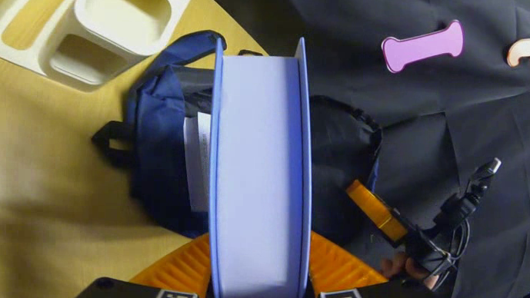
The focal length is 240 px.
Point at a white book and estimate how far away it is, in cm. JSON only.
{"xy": [259, 209], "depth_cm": 9.3}
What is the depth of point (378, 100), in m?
0.858
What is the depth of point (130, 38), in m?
0.185
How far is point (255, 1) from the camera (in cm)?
52.3
